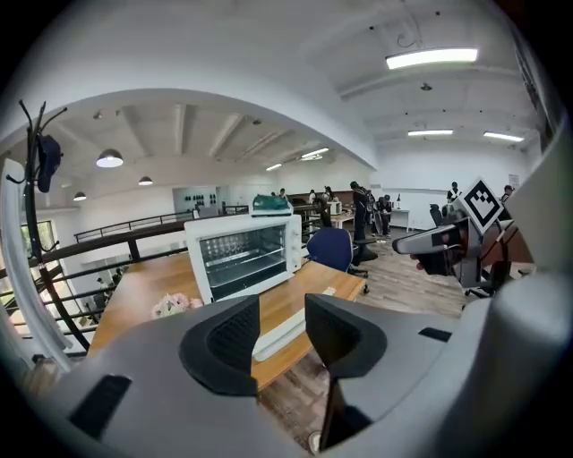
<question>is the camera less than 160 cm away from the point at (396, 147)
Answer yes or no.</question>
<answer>No.</answer>
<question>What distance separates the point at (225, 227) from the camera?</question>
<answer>The distance between the lens and the point at (225, 227) is 0.357 m.</answer>
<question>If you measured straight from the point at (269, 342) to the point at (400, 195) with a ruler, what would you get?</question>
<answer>Between the point at (269, 342) and the point at (400, 195), the distance is 5.362 m.</answer>
